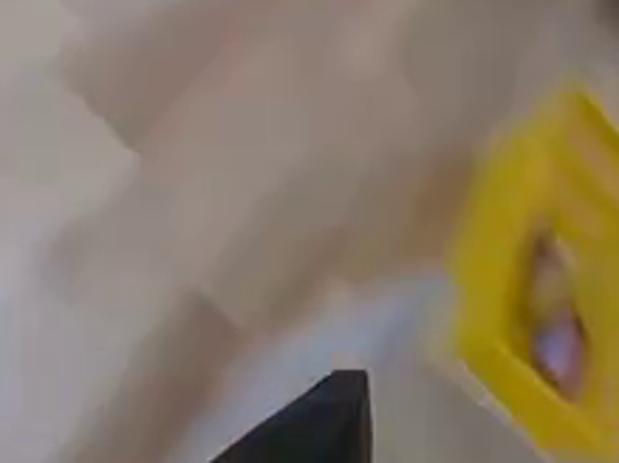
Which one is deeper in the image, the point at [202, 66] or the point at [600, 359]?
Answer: the point at [600, 359]
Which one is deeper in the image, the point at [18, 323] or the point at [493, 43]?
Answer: the point at [493, 43]
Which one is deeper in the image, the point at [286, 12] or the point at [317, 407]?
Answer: the point at [286, 12]
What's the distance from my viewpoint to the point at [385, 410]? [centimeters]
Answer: 36.8cm
